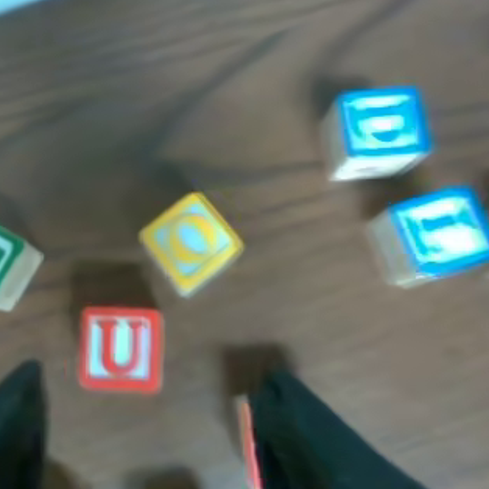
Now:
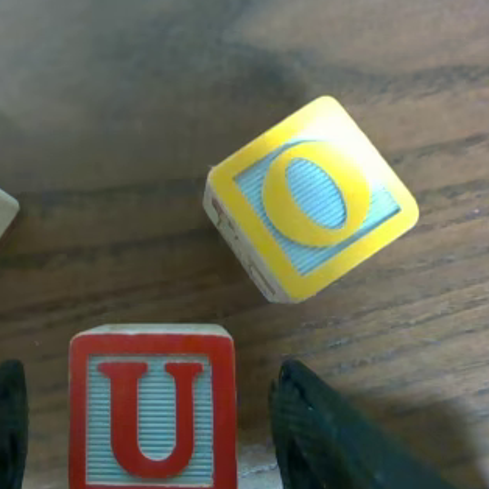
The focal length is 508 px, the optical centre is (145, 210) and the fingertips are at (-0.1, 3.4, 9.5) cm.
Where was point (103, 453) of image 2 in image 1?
[97, 363]
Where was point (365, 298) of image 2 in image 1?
[225, 291]
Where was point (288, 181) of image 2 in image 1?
[179, 233]
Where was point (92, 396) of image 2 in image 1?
[93, 336]
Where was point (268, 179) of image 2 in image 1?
[169, 233]
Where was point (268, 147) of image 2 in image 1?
[168, 217]
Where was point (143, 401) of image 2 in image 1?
[116, 338]
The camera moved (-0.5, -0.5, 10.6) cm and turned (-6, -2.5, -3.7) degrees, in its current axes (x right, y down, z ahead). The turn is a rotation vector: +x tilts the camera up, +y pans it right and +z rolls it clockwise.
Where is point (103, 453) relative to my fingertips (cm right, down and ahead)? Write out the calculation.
Match in image 1: (97, 363)
Lens distortion: small
With the camera's turn undone = (97, 363) rotated by (6, 2.5, 3.7) degrees = (112, 304)
Shift in y = 304 - 453 = -149 px
Pixels from centre = 304 - 210 = 94 px
Depth = (focal length * move down - pixels from centre * move ahead) / shift = (508 * (-0.5) - 94 * 10.6) / (-149) = (-254 - 996.4) / (-149) = -1250.4 / (-149) = 8.4 cm
Right of the camera = (x - centre x) * depth / focal length = (103 - 145) * 8.4 / 508 = -0.7 cm
Down from the camera = (y - centre y) * depth / focal length = (453 - 210) * 8.4 / 508 = 4.0 cm
From the fingertips = (right, down, depth) - fingertips = (-0.7, 4.0, 8.4) - (-0.1, 3.4, 9.5) = (-0.6, 0.6, -1.1) cm
Between the fingers? yes
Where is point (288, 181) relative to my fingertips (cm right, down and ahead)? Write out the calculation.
Match in image 1: (179, 233)
Lens distortion: small
With the camera's turn undone = (179, 233) rotated by (6, 2.5, 3.7) degrees = (202, 183)
Shift in x = 202 - 288 = -86 px
Pixels from centre = 202 - 145 = 57 px
Depth = (focal length * move right - pixels from centre * move ahead) / shift = (508 * (-0.5) - 57 * 10.6) / (-86) = (-254 - 604.2) / (-86) = -858.2 / (-86) = 10.0 cm
Right of the camera = (x - centre x) * depth / focal length = (288 - 145) * 10.0 / 508 = 2.8 cm
Down from the camera = (y - centre y) * depth / focal length = (181 - 210) * 10.0 / 508 = -0.6 cm
From the fingertips = (right, down, depth) - fingertips = (2.8, -0.6, 10.0) - (-0.1, 3.4, 9.5) = (2.9, -4.0, 0.5) cm
Between the fingers? no
